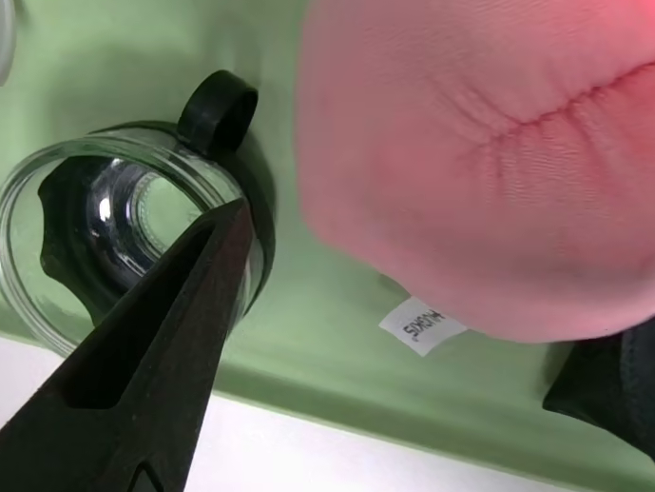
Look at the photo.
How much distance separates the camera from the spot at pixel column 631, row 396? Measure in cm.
The depth is 19.5 cm.
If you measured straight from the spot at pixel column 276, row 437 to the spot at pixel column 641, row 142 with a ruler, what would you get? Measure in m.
Somewhere around 0.198 m.
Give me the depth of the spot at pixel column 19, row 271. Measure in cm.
That's 20.2 cm.
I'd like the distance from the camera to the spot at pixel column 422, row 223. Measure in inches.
I'd estimate 5.5 in.
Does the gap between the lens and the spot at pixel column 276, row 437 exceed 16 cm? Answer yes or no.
Yes
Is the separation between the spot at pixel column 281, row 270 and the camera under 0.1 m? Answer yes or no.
No
